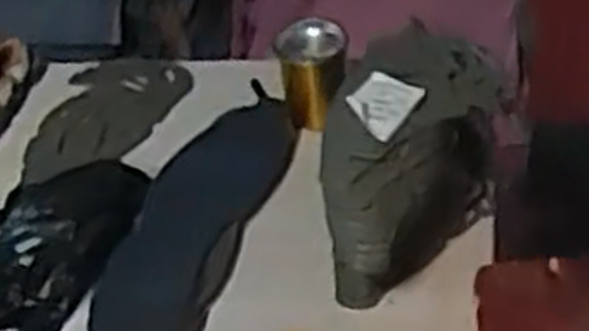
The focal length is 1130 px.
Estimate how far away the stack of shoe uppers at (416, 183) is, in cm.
99.9
